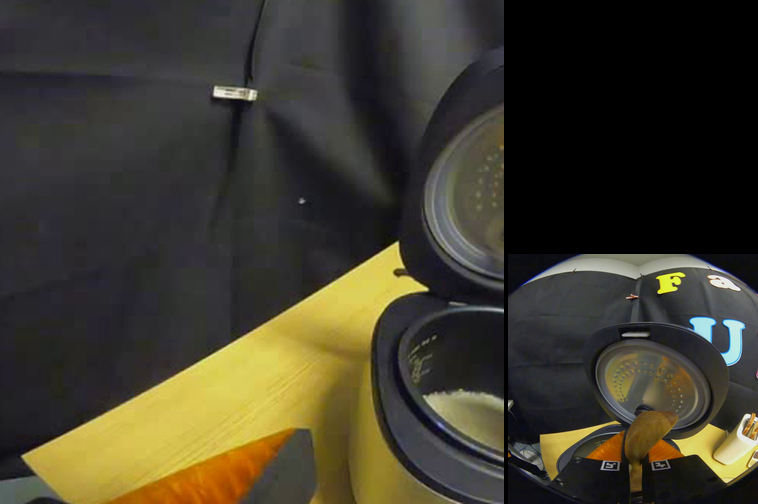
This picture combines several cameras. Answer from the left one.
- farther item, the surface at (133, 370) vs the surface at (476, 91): the surface at (133, 370)
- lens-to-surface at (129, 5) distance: 664 millimeters
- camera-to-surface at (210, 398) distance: 465 millimeters
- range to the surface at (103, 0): 626 millimeters
